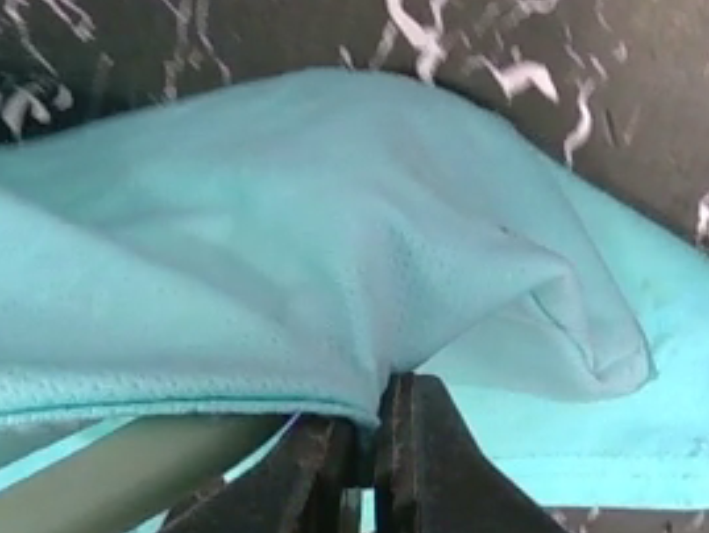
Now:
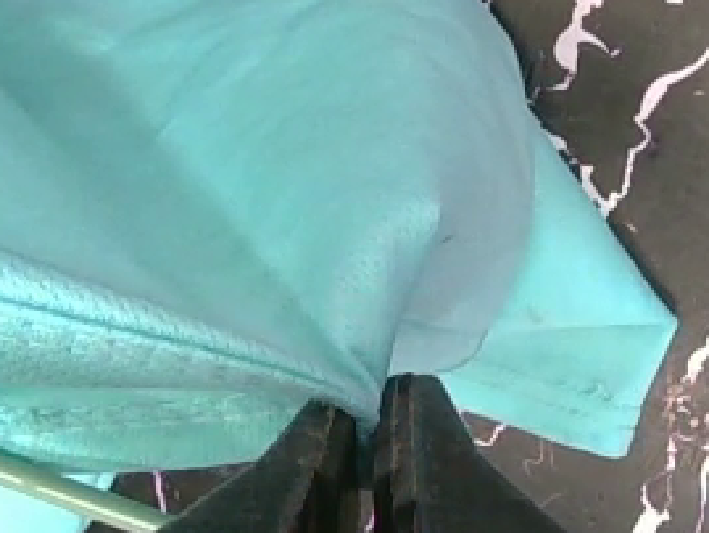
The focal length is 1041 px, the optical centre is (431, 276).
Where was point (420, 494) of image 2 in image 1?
on the gripper
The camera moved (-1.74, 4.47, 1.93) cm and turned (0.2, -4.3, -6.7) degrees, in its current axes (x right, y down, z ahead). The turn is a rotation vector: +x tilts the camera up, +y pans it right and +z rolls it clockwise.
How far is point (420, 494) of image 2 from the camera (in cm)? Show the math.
In image 1: it moves with the camera, so can't triangulate
Depth by eye ~ 9.8 cm
